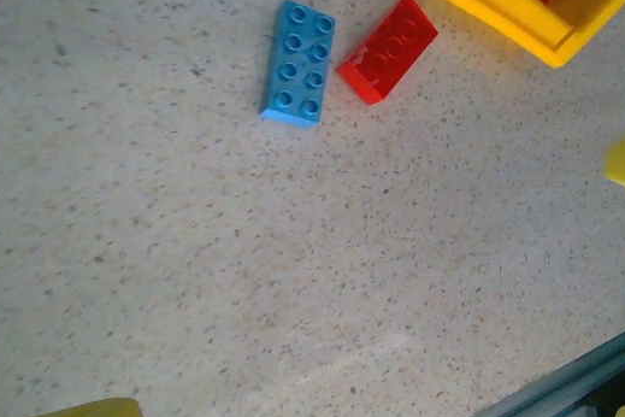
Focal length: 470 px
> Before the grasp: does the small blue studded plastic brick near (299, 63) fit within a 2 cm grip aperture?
No.
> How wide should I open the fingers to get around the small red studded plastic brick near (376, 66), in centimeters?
About 3.2 cm.
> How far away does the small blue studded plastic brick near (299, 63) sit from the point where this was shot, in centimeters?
About 26.6 cm.
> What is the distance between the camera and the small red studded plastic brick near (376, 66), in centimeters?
About 28.6 cm.
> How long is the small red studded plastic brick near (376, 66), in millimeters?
About 68 mm.
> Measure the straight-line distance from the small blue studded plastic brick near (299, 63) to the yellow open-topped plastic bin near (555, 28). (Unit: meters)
About 0.189 m.
